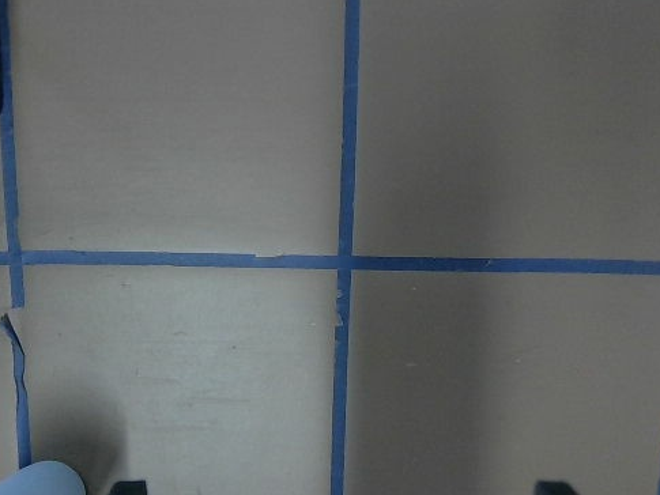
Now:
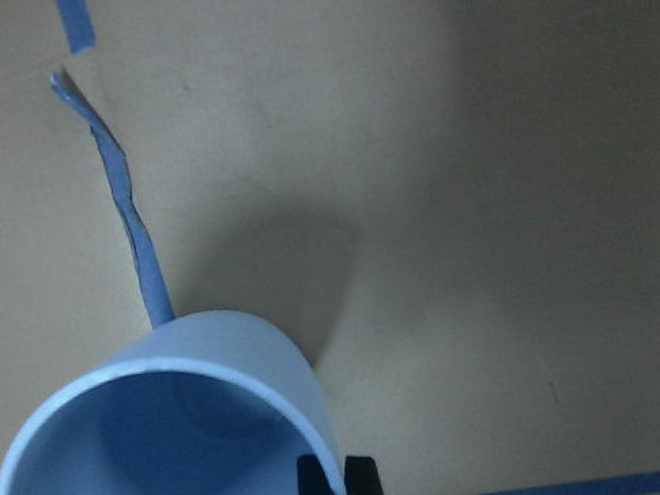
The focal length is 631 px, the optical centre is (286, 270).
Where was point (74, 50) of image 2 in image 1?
[13, 307]
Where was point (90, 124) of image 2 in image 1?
[11, 340]
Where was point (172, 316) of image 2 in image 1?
[28, 441]
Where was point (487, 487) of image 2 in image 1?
out of view
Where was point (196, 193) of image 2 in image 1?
[53, 381]
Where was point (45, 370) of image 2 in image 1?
out of view
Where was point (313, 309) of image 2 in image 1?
[98, 447]
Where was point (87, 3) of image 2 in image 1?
[24, 290]
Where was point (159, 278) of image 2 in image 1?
[26, 415]
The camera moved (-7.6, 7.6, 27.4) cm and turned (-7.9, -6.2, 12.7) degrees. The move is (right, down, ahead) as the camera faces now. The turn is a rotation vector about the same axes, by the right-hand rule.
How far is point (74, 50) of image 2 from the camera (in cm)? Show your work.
Match in image 1: (13, 307)
Lens distortion: small
Without the rotation = (13, 307) rotated by (7.9, 6.2, -12.7) degrees = (96, 270)
Disparity in y = 270 - 50 = 220 px
Pixels from centre = 270 - 270 = 0 px
Depth = (focal length * move down - pixels from centre * move ahead) / disparity = (631 * 7.6 - 0 * 27.4) / 220 = (4795.6 - 0) / 220 = 4795.6 / 220 = 21.8 cm
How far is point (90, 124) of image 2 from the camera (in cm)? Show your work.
Match in image 1: (11, 340)
Lens distortion: small
Without the rotation = (11, 340) rotated by (7.9, 6.2, -12.7) degrees = (102, 301)
Disparity in y = 301 - 124 = 177 px
Pixels from centre = 301 - 270 = 31 px
Depth = (focal length * move down - pixels from centre * move ahead) / disparity = (631 * 7.6 - 31 * 27.4) / 177 = (4795.6 - 849.4) / 177 = 3946.2 / 177 = 22.3 cm
